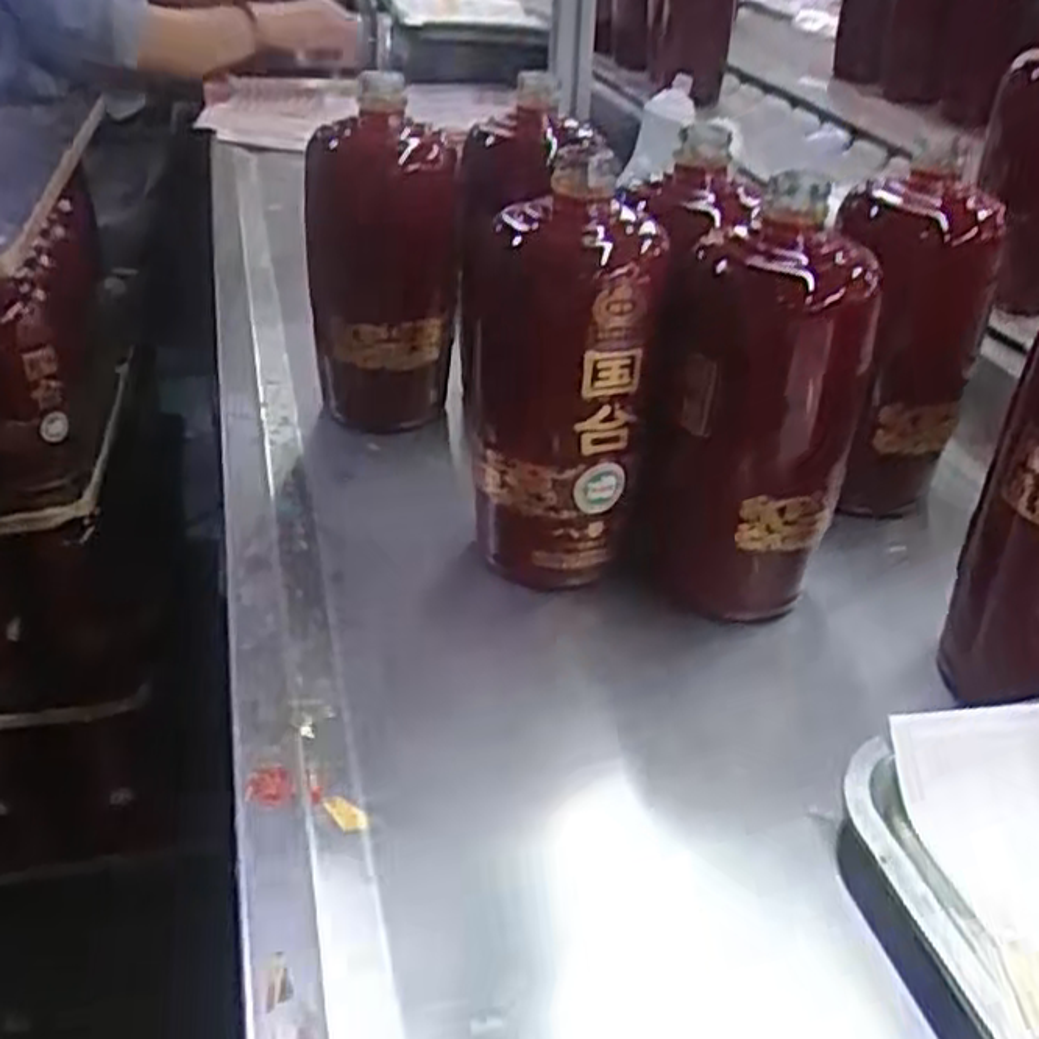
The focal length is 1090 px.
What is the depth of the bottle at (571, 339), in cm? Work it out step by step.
Opposite edges: (593, 143), (526, 583)
Physical span ≈ 20.1 cm
Span in the image = √((593 - 526)² + (583 - 143)²) = 445 px
Depth = focal length × physical span / span in the image = 1090 × 20.1 / 445 = 49.2 cm
